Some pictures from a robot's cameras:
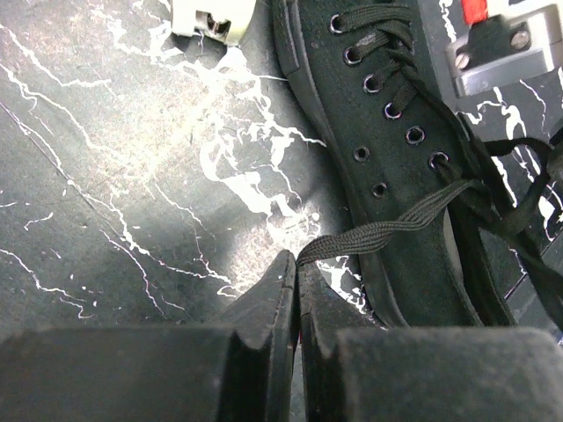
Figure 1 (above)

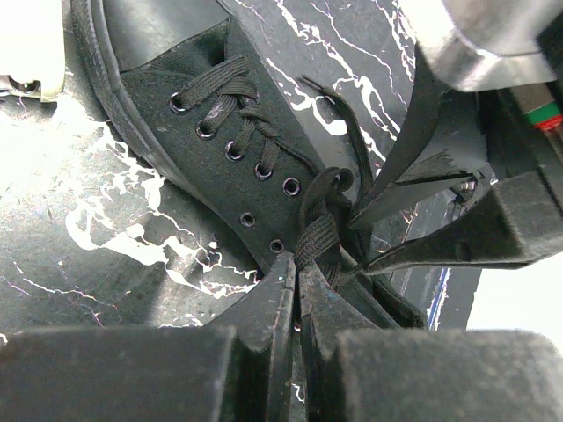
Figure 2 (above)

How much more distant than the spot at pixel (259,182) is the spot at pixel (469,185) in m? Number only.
0.180

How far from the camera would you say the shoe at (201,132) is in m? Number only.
0.177

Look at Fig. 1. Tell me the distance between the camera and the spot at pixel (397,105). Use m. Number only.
0.182

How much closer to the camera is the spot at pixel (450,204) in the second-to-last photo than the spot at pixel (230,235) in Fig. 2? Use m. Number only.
0.048

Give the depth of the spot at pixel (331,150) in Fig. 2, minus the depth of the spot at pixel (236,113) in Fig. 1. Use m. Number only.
0.066

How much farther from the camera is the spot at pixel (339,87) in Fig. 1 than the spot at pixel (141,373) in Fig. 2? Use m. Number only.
0.151

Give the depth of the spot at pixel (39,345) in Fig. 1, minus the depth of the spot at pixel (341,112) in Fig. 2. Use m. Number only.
-0.251

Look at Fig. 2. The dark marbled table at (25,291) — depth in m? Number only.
0.172

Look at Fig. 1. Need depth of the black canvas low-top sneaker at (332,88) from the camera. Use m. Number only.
0.182

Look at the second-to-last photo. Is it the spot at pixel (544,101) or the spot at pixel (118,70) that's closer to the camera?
spot at pixel (118,70)

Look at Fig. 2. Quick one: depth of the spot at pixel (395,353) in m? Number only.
0.031

